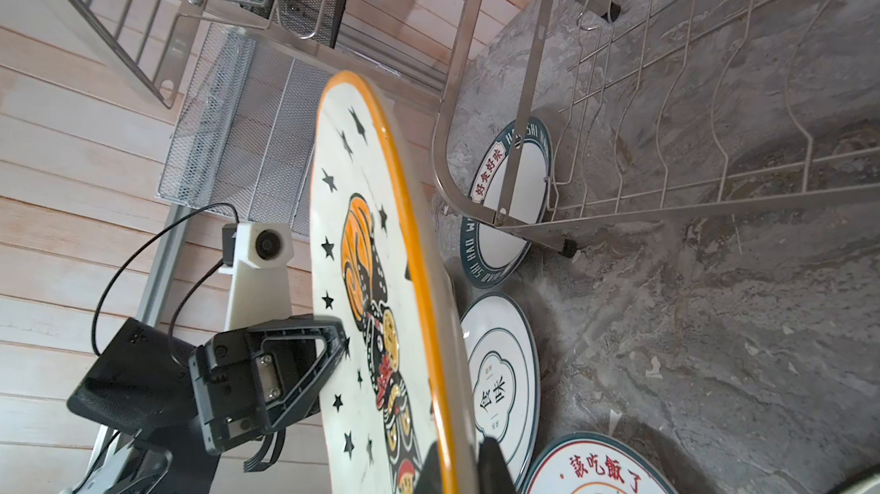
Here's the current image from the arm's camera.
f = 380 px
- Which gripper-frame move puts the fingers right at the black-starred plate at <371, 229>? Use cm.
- Left 3.7 cm, then up 2.7 cm, then forward 6.9 cm
